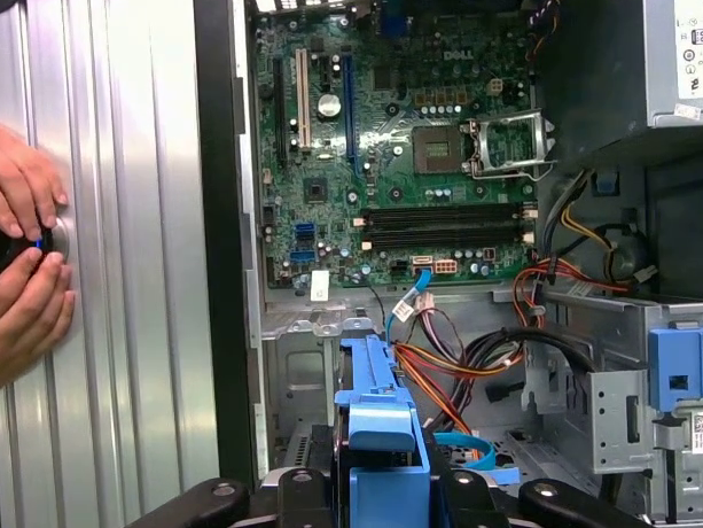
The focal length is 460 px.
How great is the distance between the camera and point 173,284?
424mm

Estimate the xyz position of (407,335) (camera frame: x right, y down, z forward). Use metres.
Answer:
(0.051, 0.066, 0.414)

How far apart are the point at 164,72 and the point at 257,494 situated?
41.9 cm

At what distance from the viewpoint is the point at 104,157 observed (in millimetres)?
422

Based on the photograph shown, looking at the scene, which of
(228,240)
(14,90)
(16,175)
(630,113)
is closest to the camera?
(228,240)

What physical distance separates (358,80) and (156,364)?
321 mm

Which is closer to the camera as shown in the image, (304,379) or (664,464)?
(664,464)

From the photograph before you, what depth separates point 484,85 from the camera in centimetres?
40.4

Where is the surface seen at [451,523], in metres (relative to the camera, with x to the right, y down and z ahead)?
(0.020, 0.053, 0.091)

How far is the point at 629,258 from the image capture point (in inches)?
16.34

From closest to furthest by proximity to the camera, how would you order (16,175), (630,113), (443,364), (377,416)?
1. (377,416)
2. (630,113)
3. (443,364)
4. (16,175)

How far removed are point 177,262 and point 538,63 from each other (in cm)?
37.5

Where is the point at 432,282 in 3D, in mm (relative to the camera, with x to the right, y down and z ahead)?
(73, 17, 409)

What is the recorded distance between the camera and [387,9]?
0.380m

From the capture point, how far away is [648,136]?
11.20 inches

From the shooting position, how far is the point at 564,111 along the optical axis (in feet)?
1.190

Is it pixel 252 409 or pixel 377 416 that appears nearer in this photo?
pixel 377 416

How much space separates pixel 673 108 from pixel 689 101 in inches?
0.40

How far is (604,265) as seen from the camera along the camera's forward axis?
404 mm

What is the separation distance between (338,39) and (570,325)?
0.311 m

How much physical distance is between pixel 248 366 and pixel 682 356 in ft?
0.806

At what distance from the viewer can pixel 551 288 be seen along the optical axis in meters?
0.382

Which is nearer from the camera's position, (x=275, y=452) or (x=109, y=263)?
(x=275, y=452)
